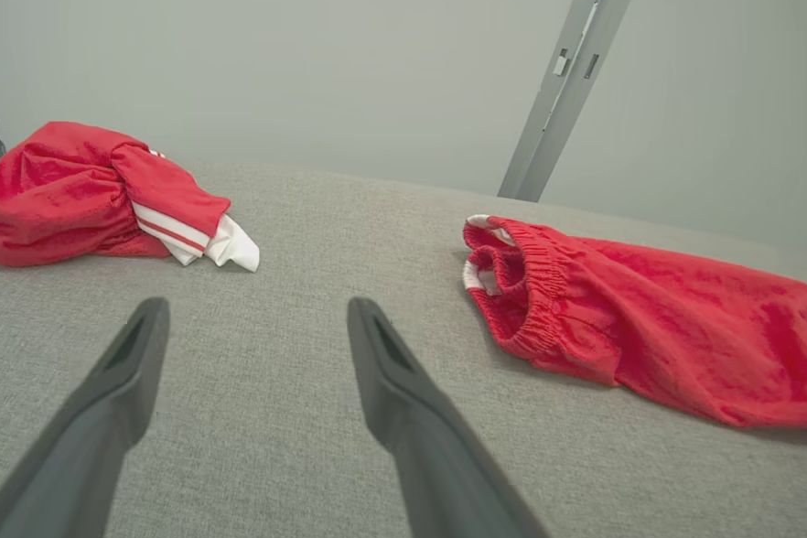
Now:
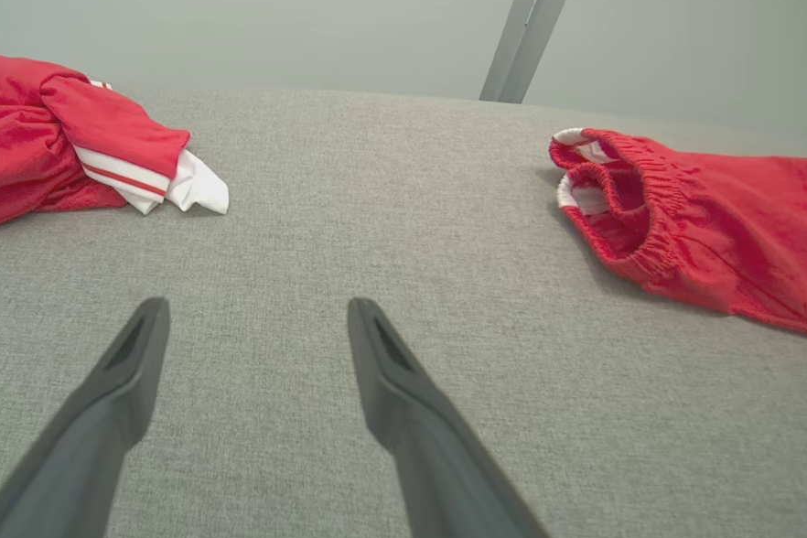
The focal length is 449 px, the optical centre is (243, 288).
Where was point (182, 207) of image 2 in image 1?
[218, 262]
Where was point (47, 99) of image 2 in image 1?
[115, 162]
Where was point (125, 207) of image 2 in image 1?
[168, 257]
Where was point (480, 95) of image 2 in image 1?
[498, 192]
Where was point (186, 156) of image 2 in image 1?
[225, 219]
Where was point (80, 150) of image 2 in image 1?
[137, 206]
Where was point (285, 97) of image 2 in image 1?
[316, 178]
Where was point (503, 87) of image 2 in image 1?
[520, 186]
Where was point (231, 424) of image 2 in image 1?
[244, 452]
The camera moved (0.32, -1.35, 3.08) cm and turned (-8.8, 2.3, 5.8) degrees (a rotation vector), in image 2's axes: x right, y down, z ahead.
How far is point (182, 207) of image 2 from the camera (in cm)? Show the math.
Same point in image 1: (218, 262)
Lens distortion: small
Corrected for the turn = (218, 262) rotated by (8.8, -2.3, -5.8) degrees = (193, 195)
Disparity in y = 195 - 207 = -12 px
Pixels from centre = 195 - 288 = -93 px
Depth = (focal length * move down - pixels from centre * move ahead) / disparity = (449 * (-1.35) - (-93) * 3.08) / (-12) = (-606.15 - (-286.44)) / (-12) = -319.71 / (-12) = 26.6 cm
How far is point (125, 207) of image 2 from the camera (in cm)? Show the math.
Same point in image 1: (168, 257)
Lens distortion: small
Corrected for the turn = (168, 257) rotated by (8.8, -2.3, -5.8) degrees = (141, 195)
Disparity in x = 141 - 125 = 16 px
Pixels from centre = 141 - 243 = -102 px
Depth = (focal length * move right - pixels from centre * move ahead) / disparity = (449 * 0.32 - (-102) * 3.08) / 16 = (143.68 - (-314.16)) / 16 = 457.84 / 16 = 28.6 cm
